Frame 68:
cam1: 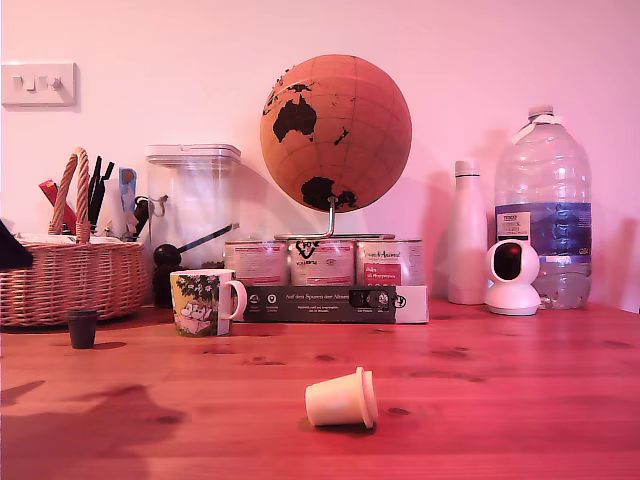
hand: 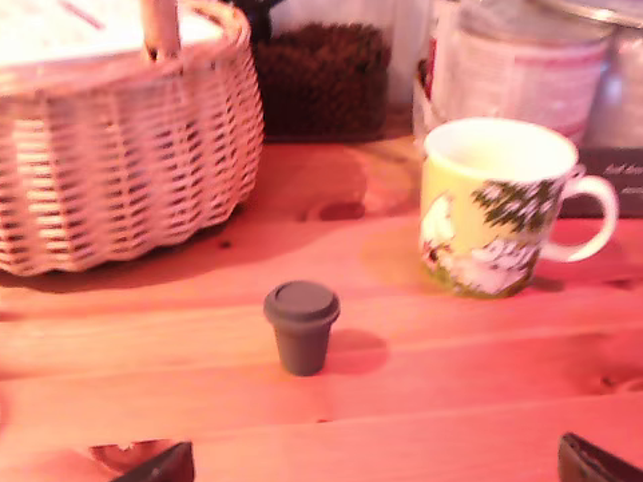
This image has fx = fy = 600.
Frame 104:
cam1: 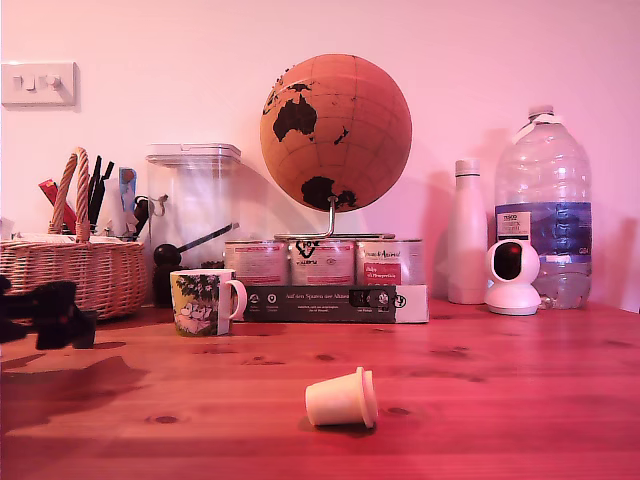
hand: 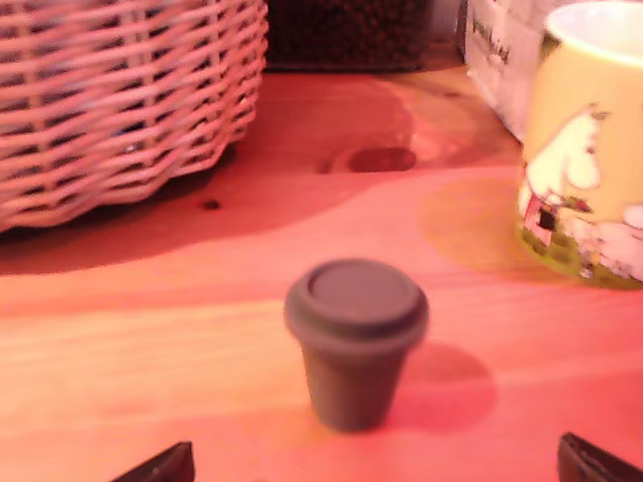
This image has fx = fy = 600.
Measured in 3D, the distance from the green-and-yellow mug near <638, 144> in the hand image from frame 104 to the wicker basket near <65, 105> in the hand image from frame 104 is 179 millimeters.
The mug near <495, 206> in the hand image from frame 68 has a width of 106 millimeters.
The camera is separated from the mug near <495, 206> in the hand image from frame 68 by 313 millimeters.
